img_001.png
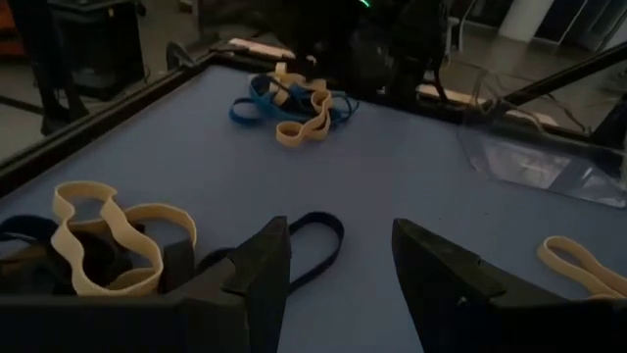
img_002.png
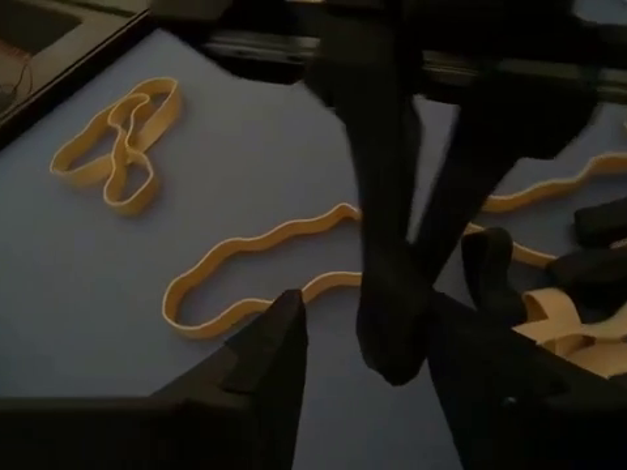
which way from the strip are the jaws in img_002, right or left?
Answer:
right
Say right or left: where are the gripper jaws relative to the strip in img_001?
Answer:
left
